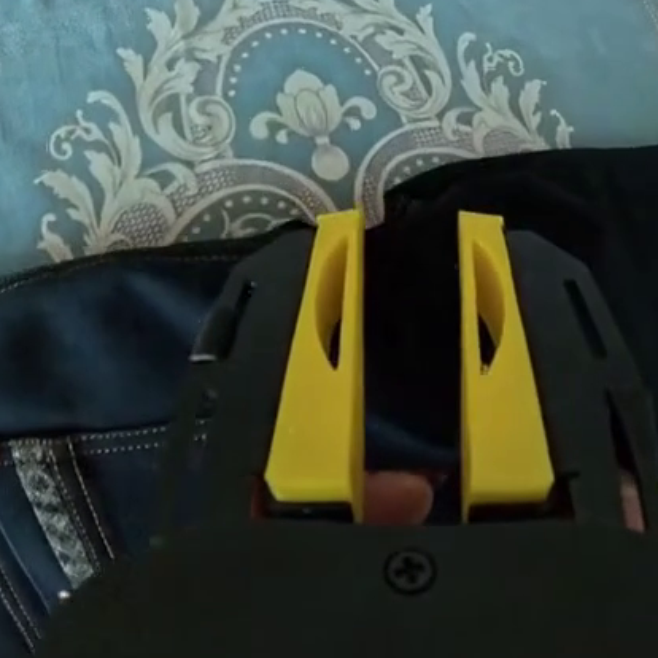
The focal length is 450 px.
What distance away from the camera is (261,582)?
5.6 centimetres

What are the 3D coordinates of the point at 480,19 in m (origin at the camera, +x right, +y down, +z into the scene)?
(0.104, -0.219, 0.255)

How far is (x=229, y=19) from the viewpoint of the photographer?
0.239m

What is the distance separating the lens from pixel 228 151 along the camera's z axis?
245 mm

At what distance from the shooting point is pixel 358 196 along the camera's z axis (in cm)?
25.5

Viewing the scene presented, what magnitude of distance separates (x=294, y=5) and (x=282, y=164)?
0.369ft

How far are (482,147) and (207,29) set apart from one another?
19.6 cm

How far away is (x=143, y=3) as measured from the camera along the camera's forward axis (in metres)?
0.231

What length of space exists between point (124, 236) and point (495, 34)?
0.283 meters

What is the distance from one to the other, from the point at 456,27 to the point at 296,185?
0.536 ft

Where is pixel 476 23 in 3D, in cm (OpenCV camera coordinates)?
(10.0, -21.5, 25.5)

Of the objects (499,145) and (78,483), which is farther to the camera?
(499,145)

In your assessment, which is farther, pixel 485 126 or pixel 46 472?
pixel 485 126

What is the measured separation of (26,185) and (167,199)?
0.309ft

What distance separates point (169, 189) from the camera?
243 mm

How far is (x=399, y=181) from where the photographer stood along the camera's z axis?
257 mm

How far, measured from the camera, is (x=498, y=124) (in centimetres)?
26.1

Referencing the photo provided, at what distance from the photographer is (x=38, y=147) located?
0.232 metres

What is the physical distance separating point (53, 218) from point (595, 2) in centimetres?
44.1

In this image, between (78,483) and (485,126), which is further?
(485,126)

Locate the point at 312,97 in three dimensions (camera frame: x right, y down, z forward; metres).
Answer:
(-0.014, -0.139, 0.249)
